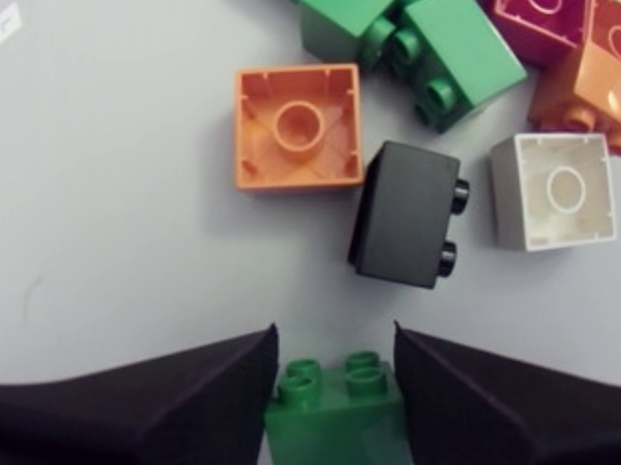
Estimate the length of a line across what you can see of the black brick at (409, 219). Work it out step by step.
Physical size ≈ 3.1 cm
Edges: (397, 281), (424, 148)
Size in the image = √((424 − 397)² + (281 − 148)²) = 136 px
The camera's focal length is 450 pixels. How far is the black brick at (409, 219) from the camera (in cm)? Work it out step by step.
Distance from the camera = focal length × physical size / size in the image = 450 × 3.1 / 136 = 10.3 cm
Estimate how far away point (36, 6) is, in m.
0.133
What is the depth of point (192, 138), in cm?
13.3
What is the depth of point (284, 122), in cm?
11.6
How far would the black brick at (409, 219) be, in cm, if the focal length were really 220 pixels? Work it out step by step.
Distance from the camera = focal length × physical size / size in the image = 220 × 3.1 / 136 = 5.0 cm
